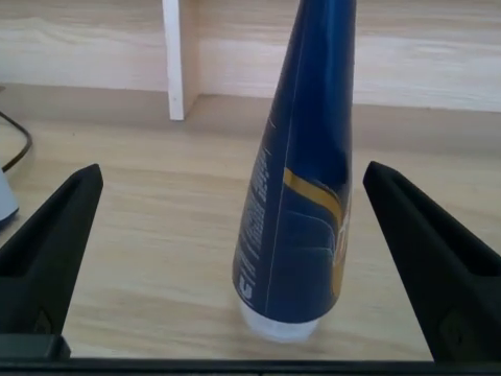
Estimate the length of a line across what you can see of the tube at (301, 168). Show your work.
Actual span: about 3.4 cm
Edges: (255, 162), (350, 175)
Span in the image = sqrt((350 - 255)^2 + (175 - 162)^2) = 96 px
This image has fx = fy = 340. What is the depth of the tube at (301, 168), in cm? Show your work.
Depth = focal length * actual span / span in the image = 340 * 3.4 / 96 = 12.0 cm
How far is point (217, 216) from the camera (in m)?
0.274
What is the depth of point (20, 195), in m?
0.306
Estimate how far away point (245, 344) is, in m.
0.185
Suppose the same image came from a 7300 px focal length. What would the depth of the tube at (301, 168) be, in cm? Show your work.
Depth = focal length * actual span / span in the image = 7300 * 3.4 / 96 = 258.5 cm
